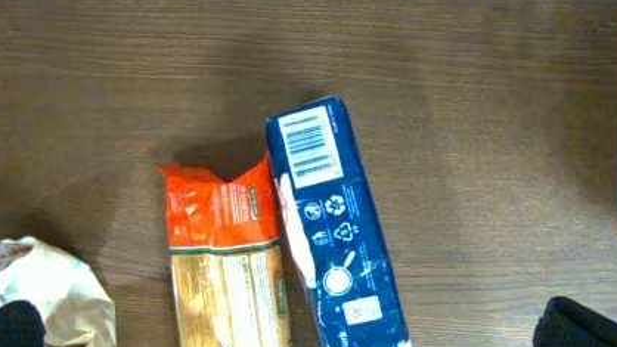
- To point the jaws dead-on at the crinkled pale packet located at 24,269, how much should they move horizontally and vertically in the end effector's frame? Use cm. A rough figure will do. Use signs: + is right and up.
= [-19, -14]
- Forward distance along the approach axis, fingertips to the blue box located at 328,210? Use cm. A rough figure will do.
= 18
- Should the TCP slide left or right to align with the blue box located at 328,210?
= right
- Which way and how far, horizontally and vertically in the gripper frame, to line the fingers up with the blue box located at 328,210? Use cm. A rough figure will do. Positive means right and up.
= [1, -9]
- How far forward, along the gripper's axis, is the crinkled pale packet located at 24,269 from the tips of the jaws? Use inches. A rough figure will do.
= 7
